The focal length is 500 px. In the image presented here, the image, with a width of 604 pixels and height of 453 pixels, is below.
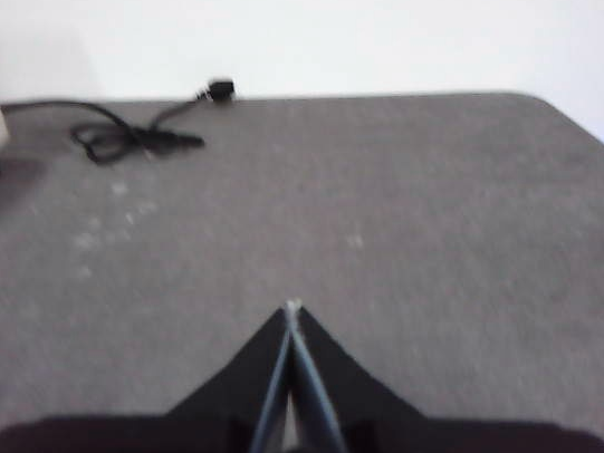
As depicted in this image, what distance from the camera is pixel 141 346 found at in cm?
33.7

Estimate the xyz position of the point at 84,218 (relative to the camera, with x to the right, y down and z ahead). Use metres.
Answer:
(-0.203, -0.008, 0.467)

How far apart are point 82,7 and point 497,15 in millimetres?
567

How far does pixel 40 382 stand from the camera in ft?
1.014

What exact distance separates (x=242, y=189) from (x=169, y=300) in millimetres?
177

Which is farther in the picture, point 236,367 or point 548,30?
point 548,30

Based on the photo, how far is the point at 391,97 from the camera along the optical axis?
76.6 cm

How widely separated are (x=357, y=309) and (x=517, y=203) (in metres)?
0.231

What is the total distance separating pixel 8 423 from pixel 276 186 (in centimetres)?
31.7

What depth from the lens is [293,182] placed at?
0.535 metres

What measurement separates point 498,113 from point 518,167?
177mm

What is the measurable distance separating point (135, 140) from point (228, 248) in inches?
9.14

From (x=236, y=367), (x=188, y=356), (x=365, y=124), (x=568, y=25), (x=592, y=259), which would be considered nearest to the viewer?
(x=236, y=367)

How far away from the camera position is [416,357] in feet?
1.099

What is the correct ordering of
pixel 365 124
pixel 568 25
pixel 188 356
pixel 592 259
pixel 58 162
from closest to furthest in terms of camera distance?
pixel 188 356 → pixel 592 259 → pixel 58 162 → pixel 365 124 → pixel 568 25

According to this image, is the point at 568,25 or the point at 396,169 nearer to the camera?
the point at 396,169

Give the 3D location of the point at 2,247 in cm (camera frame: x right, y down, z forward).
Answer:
(-25.4, 1.8, 42.5)

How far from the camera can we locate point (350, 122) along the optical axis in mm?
680

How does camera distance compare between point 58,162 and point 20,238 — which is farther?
point 58,162

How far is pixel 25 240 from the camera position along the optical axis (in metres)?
0.434

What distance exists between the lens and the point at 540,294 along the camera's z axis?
1.284 ft

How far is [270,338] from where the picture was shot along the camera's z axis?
0.107m

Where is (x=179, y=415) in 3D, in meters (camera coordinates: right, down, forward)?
(-0.019, 0.029, 0.077)
